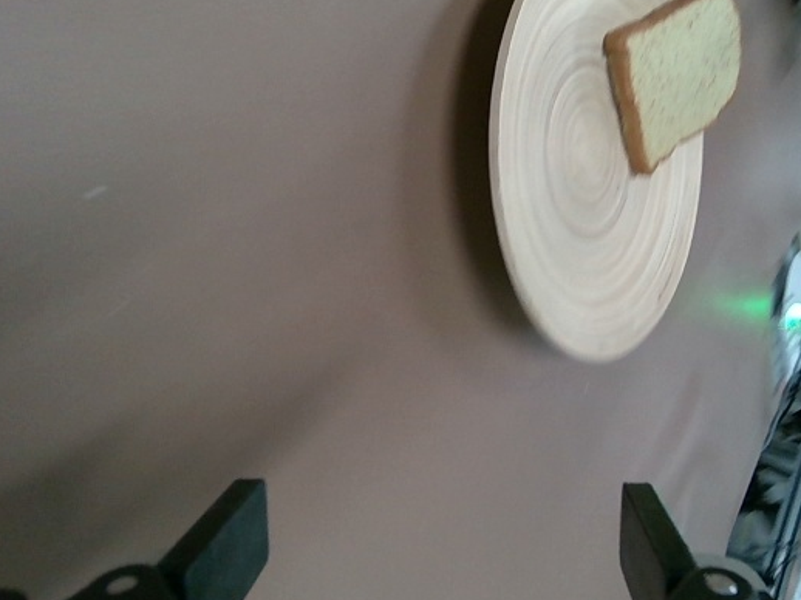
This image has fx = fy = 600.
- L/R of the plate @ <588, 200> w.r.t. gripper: Right.
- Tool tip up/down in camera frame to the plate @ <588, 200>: Up.
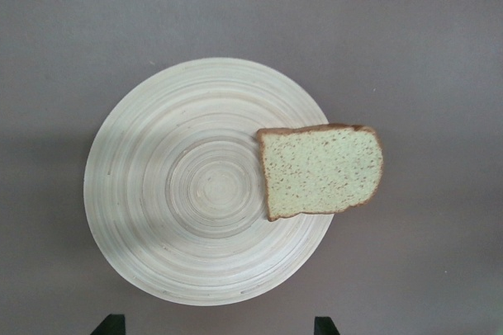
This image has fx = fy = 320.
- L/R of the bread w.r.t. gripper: Right.
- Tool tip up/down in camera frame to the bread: Up.
